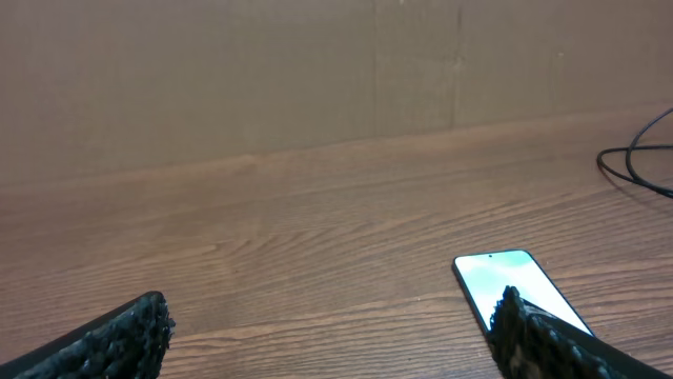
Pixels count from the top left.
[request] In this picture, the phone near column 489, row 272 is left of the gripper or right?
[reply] Easy: right.
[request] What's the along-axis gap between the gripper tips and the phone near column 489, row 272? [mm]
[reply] 179 millimeters along the approach axis.
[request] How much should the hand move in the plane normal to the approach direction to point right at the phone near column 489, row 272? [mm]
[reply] The gripper should go 141 millimeters to the right and 134 millimeters down.
